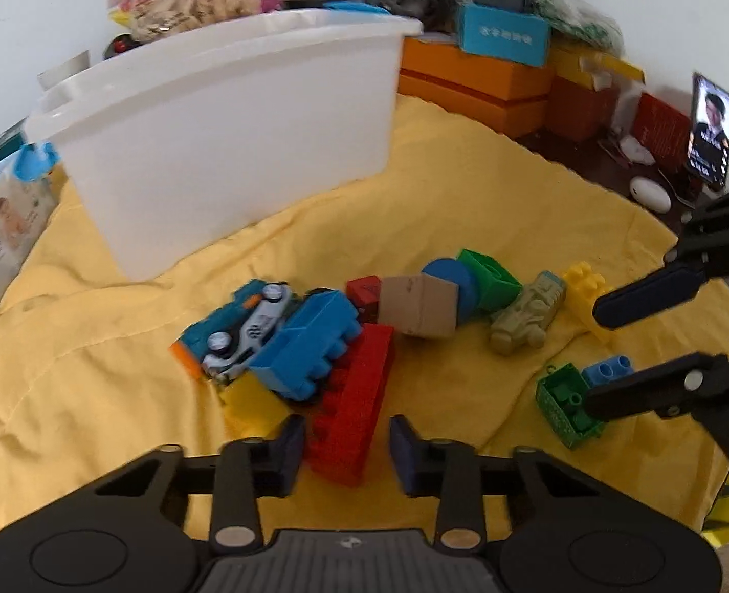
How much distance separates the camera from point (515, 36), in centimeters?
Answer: The camera sees point (515, 36) at a depth of 31.9 centimeters.
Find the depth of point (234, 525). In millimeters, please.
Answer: Point (234, 525) appears at a camera distance of 58 millimeters.
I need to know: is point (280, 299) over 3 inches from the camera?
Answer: Yes
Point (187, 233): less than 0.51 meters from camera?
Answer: Yes
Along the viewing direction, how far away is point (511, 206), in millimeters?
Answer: The z-distance from the camera to point (511, 206) is 275 millimeters.
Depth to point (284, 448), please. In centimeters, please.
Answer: In this image, the depth of point (284, 448) is roughly 9.7 centimeters.
